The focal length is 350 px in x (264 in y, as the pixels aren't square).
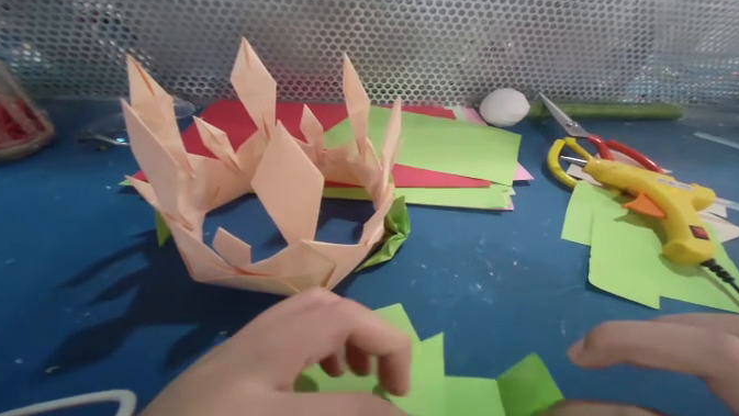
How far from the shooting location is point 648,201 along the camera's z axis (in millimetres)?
264

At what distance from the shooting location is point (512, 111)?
391mm

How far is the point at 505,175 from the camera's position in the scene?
31.2 centimetres

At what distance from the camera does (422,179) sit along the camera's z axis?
1.006 ft

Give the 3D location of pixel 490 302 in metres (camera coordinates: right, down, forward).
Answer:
(0.074, 0.075, 0.214)

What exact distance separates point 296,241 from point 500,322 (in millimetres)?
130

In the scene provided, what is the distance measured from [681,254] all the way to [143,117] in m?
0.352

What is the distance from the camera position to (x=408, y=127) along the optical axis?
0.406 meters

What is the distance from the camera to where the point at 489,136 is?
15.23 inches

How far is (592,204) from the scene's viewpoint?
283mm

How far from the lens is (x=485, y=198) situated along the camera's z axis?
0.285 m

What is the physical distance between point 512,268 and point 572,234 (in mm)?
69

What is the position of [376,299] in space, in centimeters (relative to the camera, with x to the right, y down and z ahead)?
(0.6, 7.1, 21.9)

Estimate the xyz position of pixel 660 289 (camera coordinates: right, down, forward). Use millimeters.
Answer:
(189, 71, 216)

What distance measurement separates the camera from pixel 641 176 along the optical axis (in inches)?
10.82

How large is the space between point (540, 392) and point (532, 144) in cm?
31.8

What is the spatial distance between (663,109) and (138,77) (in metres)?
0.610
